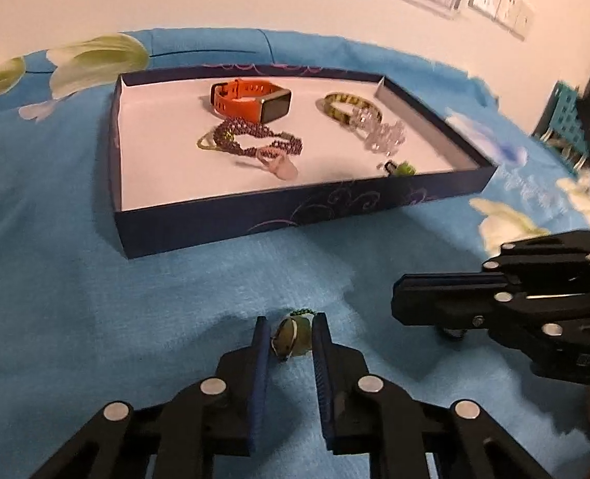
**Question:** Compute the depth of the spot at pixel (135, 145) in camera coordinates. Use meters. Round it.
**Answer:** Its depth is about 0.20 meters.

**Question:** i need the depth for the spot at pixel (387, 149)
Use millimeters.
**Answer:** About 261 millimeters from the camera.

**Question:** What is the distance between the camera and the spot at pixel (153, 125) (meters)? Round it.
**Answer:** 0.22 meters, roughly.

